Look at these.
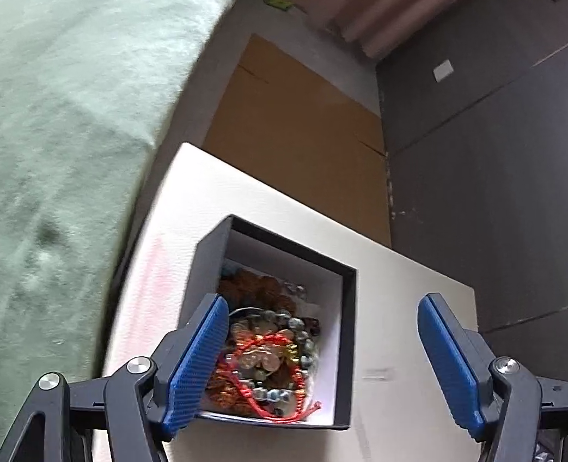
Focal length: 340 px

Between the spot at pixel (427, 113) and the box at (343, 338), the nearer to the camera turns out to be the box at (343, 338).
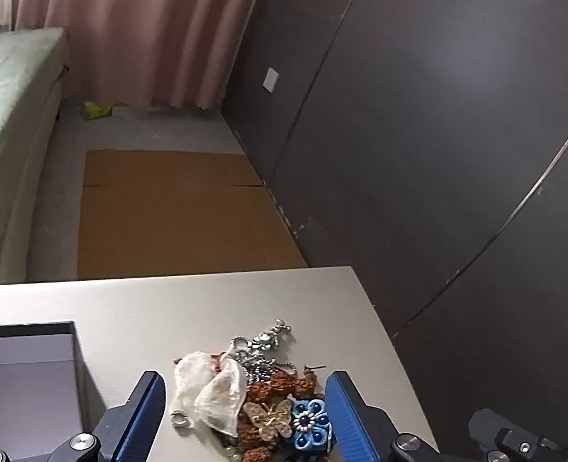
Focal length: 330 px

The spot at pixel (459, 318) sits 23 inches from the camera.
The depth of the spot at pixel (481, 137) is 22 inches.
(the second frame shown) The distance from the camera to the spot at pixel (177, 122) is 58 inches.
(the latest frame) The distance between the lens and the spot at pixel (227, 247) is 38 inches.
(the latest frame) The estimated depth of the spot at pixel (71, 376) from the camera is 7 inches.
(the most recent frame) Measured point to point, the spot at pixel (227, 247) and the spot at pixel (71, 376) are 31 inches apart.
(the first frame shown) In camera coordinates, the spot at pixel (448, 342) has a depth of 3 inches.
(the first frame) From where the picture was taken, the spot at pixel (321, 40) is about 54 inches away.
